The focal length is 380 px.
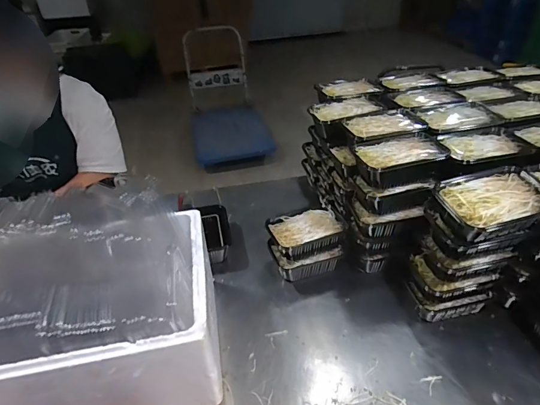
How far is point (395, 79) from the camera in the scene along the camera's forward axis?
3.741ft

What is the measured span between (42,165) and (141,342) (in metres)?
0.78

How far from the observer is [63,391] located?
575 mm

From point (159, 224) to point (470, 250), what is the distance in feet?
1.86

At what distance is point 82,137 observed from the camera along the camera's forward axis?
1132mm

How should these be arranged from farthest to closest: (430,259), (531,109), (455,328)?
(531,109), (455,328), (430,259)

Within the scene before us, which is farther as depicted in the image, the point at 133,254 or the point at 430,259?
the point at 430,259

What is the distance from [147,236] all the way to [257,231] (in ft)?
1.56

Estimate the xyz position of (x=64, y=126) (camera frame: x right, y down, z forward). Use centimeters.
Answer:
(-59.4, -21.9, 108.9)

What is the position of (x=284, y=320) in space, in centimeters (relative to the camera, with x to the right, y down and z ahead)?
(3.2, 26.0, 83.3)

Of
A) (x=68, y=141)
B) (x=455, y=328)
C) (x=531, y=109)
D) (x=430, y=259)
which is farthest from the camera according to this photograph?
(x=68, y=141)

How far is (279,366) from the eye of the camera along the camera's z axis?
2.445ft

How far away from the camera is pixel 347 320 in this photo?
0.82m

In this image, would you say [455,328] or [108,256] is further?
[455,328]

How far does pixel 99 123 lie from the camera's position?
1162mm

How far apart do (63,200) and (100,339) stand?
0.28 meters

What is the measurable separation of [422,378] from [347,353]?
0.14 metres

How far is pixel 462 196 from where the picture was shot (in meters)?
0.65

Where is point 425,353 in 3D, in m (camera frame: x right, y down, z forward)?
(0.311, 0.303, 0.754)

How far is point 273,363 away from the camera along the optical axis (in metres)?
0.75

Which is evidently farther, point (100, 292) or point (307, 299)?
point (307, 299)

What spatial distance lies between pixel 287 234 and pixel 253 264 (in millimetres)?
165

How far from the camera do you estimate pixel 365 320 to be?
0.83 meters
